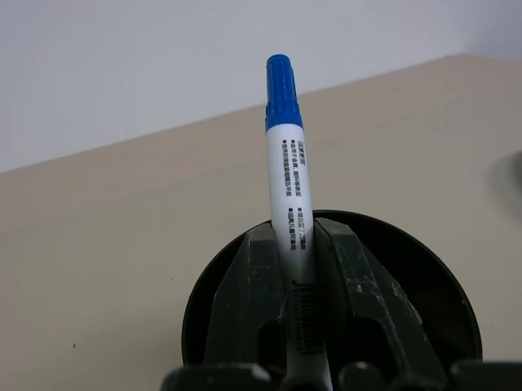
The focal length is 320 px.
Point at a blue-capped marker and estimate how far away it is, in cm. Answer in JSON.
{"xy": [290, 201], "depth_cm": 9.6}
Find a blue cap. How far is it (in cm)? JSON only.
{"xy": [281, 106], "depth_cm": 11.1}
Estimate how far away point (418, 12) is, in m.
0.611
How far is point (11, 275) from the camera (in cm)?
29.2
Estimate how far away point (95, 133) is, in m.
0.526
